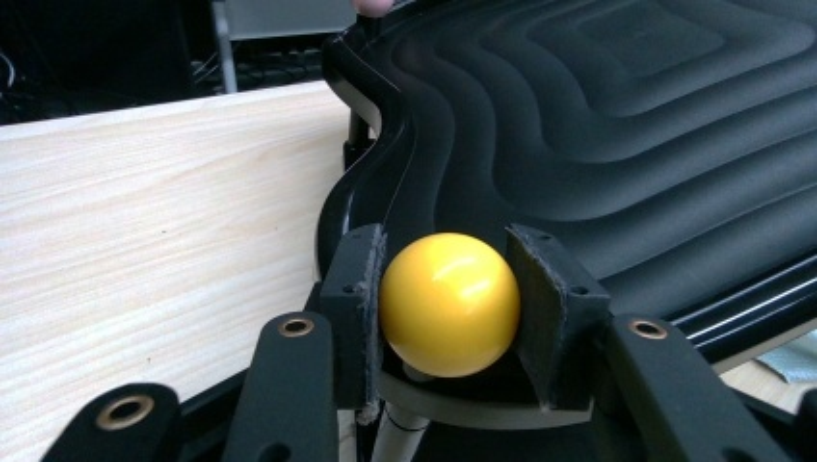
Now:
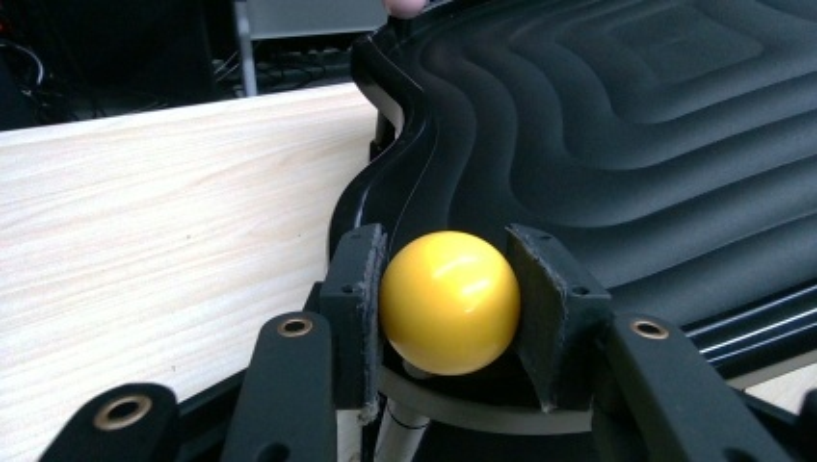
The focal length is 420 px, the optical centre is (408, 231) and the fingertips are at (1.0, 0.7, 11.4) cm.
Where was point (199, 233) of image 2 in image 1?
[175, 228]
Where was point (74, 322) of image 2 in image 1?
[47, 317]
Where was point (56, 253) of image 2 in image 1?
[28, 249]
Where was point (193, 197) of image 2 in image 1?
[168, 193]
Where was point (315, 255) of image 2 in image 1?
[291, 247]
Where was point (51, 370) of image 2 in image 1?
[23, 365]
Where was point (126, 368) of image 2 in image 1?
[101, 361]
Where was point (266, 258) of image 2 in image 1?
[243, 252]
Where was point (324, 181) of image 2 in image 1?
[301, 176]
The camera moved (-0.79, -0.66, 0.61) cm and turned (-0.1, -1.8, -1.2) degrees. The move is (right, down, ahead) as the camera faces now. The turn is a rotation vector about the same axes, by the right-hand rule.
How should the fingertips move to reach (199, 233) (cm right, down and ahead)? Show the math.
Same point in image 1: (175, 228)
Lens distortion: small
Without the rotation = (175, 228) rotated by (0.1, 1.8, 1.2) degrees = (192, 223)
Parallax in y = 223 - 233 = -10 px
Pixels from centre = 223 - 231 = -8 px
Depth = (focal length * move down - pixels from centre * move ahead) / parallax = (420 * (-0.66) - (-8) * 0.61) / (-10) = (-277.2 - (-4.88)) / (-10) = -272.32 / (-10) = 27.2 cm
Right of the camera: about -13.7 cm
Down from the camera: about 0.2 cm
Offset = (right, down, depth) - fingertips = (-13.7, 0.2, 27.2) - (1.0, 0.7, 11.4) = (-14.7, -0.5, 15.8) cm
Would the fingertips close on that exact spot? no
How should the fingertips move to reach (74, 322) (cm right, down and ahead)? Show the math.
Same point in image 1: (47, 317)
Lens distortion: small
Without the rotation = (47, 317) rotated by (0.1, 1.8, 1.2) degrees = (68, 307)
Parallax in y = 307 - 322 = -15 px
Pixels from centre = 307 - 231 = 76 px
Depth = (focal length * move down - pixels from centre * move ahead) / parallax = (420 * (-0.66) - 76 * 0.61) / (-15) = (-277.2 - 46.36) / (-15) = -323.56 / (-15) = 21.6 cm
Right of the camera: about -17.5 cm
Down from the camera: about 4.7 cm
Offset = (right, down, depth) - fingertips = (-17.5, 4.7, 21.6) - (1.0, 0.7, 11.4) = (-18.5, 4.0, 10.2) cm
Would the fingertips close on that exact spot? no
